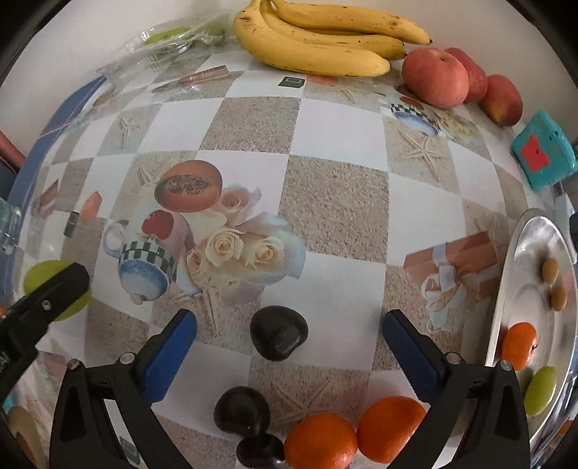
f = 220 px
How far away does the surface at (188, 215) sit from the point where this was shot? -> Close to 129 millimeters.
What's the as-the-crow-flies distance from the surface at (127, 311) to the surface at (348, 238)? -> Around 148 millimeters, point to point.
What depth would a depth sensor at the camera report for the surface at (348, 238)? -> Around 123 millimeters.
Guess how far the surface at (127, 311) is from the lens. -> It's about 114 millimeters away.
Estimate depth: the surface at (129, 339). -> Close to 109 millimeters.
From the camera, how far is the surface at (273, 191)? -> Maybe 131 millimeters.
